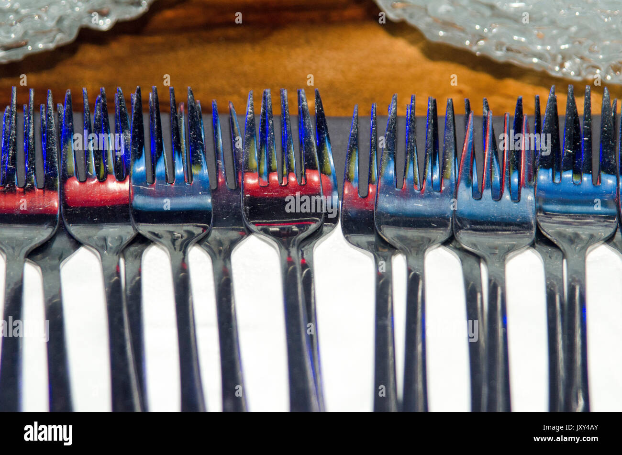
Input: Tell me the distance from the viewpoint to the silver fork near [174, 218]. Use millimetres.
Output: 211 mm
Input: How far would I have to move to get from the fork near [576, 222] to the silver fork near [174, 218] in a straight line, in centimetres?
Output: 12.5 cm
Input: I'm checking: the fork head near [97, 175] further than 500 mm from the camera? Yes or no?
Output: no
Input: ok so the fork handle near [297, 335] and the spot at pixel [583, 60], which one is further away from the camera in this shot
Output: the spot at pixel [583, 60]
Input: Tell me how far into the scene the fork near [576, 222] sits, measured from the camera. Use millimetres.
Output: 214 mm
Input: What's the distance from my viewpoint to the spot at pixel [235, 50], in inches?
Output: 10.6 in
